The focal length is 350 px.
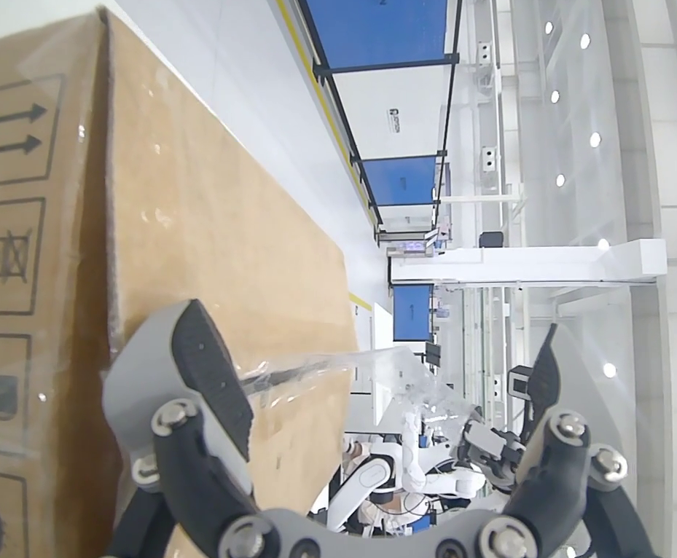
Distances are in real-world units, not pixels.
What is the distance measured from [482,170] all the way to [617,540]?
6591 millimetres

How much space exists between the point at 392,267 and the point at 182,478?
21.120 feet

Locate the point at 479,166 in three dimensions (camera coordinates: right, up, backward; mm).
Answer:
(2403, 1935, -5898)

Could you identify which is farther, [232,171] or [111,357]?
[232,171]

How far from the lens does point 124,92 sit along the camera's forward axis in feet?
0.372

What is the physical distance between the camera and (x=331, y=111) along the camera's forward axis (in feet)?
10.883

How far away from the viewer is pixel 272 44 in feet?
7.132

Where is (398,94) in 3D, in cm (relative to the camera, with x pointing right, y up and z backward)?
(51.3, 158.7, -307.2)

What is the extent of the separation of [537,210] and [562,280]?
1485mm

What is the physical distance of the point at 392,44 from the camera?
2.600 m

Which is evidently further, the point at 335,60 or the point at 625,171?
the point at 625,171

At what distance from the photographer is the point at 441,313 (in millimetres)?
6877

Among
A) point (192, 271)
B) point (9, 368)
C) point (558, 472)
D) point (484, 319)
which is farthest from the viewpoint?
point (484, 319)

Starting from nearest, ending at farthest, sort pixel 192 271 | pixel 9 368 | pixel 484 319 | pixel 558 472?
1. pixel 558 472
2. pixel 9 368
3. pixel 192 271
4. pixel 484 319

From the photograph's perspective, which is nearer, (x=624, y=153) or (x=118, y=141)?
(x=118, y=141)

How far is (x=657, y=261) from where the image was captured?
370.7 centimetres

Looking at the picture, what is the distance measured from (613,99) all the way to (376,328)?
5337mm

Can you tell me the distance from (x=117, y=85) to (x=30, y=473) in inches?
4.27

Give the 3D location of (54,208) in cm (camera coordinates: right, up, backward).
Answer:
(-7.3, 1.8, -9.7)

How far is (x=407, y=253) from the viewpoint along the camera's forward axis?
20.870ft

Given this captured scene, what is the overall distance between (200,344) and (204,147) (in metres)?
0.088

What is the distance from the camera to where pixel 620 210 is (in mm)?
4390

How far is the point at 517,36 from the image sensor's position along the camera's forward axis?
6077 millimetres
